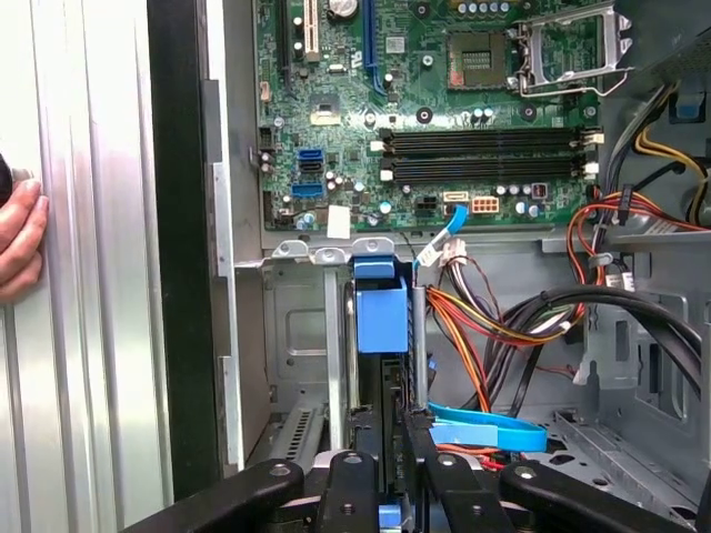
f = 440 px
Question: What is the distance between the camera and the disk at <382, 317>?
Answer: about 18.4 centimeters

Question: how far is it the disk at <382, 317> to the spot at <642, 221>
Answer: about 20.8 centimeters

Question: Estimate how far from the lens the spot at <613, 508> is.
Answer: about 9.0 centimeters

Question: How much more remote from the camera is the spot at <642, 221> than the spot at <152, 61>?
Answer: about 11.8 centimeters

Question: If I'm looking through this camera, how far away is the spot at <177, 452>?
Answer: about 17.1 centimeters

